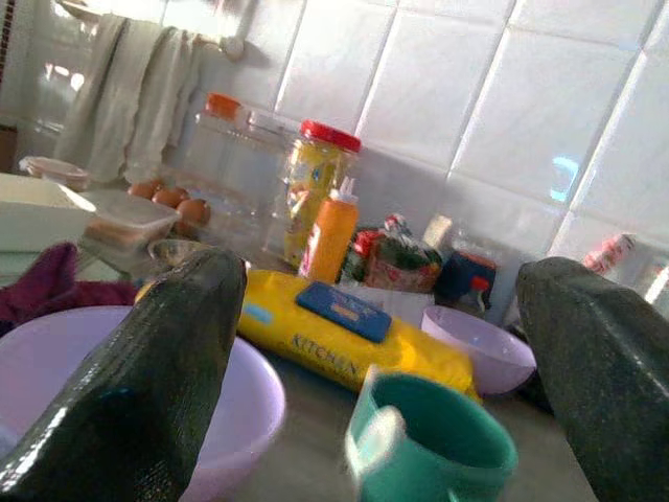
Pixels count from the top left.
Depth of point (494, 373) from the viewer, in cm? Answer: Its depth is about 43.8 cm.
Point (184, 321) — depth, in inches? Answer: I'd say 2.7 in.
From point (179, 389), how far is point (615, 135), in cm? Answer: The distance is about 70.6 cm.
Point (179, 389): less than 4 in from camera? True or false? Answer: True.
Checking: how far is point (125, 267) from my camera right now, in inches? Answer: It's roughly 17.8 in from the lens.
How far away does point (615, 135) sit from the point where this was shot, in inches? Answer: Looks like 23.7 in.
